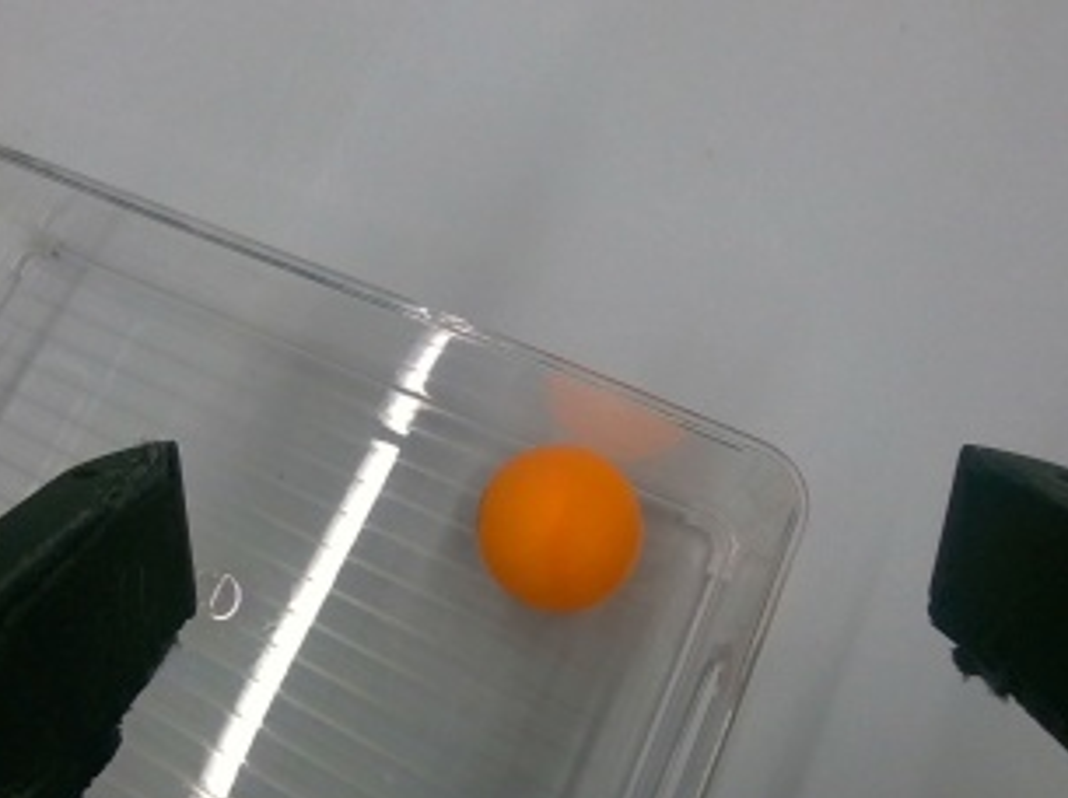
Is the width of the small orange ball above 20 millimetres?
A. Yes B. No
A. Yes
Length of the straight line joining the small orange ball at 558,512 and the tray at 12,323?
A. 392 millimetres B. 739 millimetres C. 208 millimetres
C. 208 millimetres
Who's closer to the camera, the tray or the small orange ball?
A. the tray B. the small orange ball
B. the small orange ball
